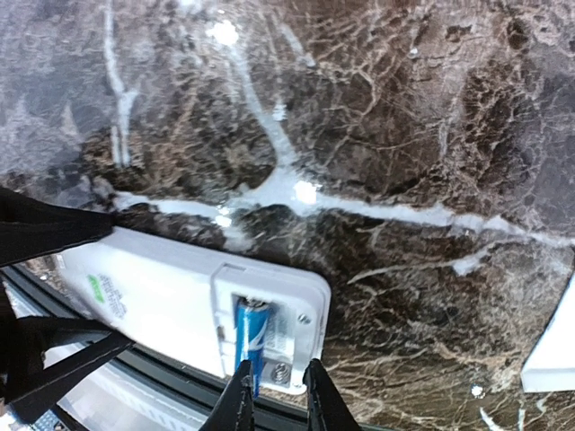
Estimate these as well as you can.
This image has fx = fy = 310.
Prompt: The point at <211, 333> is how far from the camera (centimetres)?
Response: Approx. 10.3 centimetres

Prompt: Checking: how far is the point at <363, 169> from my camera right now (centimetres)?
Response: Approx. 8.0 centimetres

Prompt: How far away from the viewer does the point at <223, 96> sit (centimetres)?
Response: Approx. 8.4 centimetres

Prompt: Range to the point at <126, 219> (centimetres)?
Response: Approx. 12.0 centimetres

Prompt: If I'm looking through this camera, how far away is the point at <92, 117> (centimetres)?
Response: Approx. 10.4 centimetres

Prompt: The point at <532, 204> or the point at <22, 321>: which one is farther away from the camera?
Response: The point at <22, 321>

